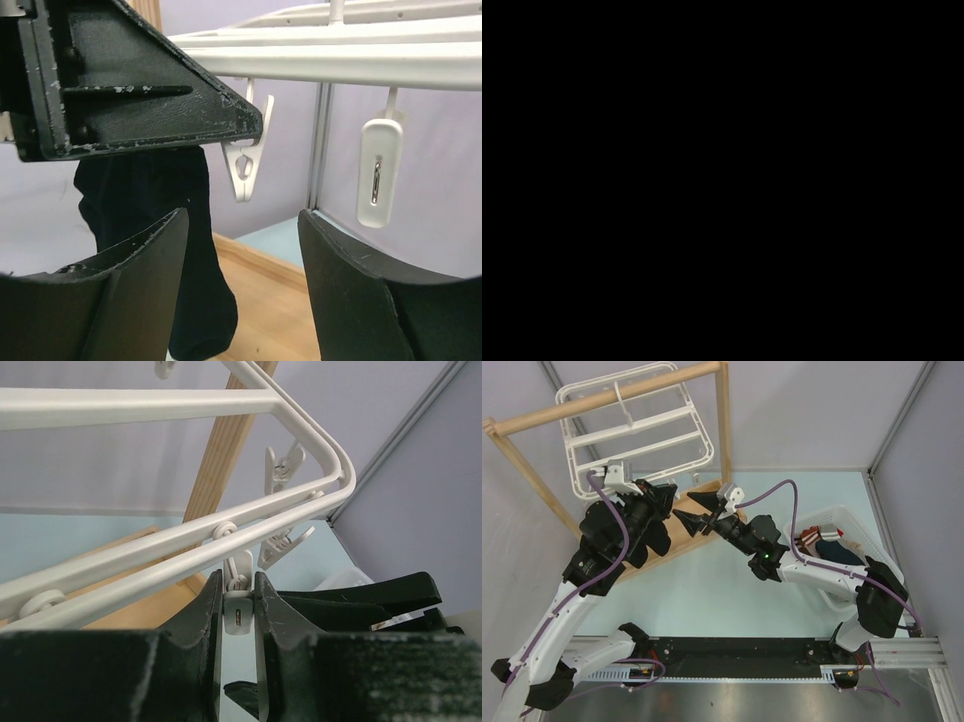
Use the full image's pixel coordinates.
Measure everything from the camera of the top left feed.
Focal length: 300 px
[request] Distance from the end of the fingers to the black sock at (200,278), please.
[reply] Roughly 106 mm.
